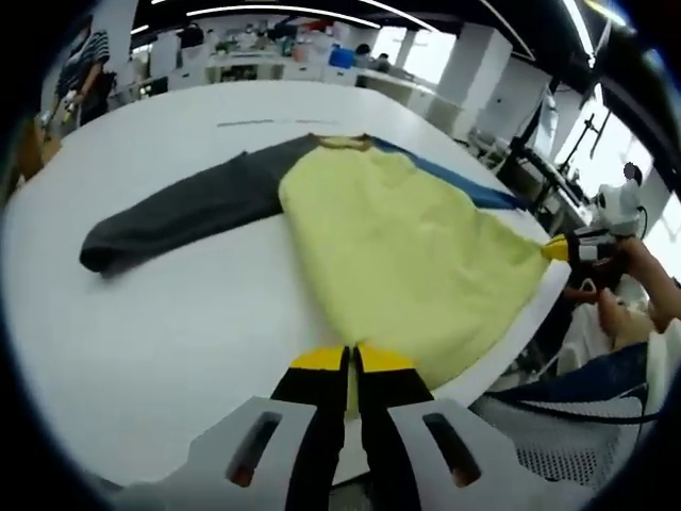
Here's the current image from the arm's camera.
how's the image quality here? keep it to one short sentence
it's a bit blurry with a strong fisheye warp and dark corners.

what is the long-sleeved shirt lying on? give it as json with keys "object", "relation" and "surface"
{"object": "long-sleeved shirt", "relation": "on", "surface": "white table"}

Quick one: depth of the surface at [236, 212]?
0.226 metres

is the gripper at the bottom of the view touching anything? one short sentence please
its yellow tips look to be at the bottom edge of the yellow-green shirt.

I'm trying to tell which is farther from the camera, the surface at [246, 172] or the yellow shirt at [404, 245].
the surface at [246, 172]

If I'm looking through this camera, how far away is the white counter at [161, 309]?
0.139 metres

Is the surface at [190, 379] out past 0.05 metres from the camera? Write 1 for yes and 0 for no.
1

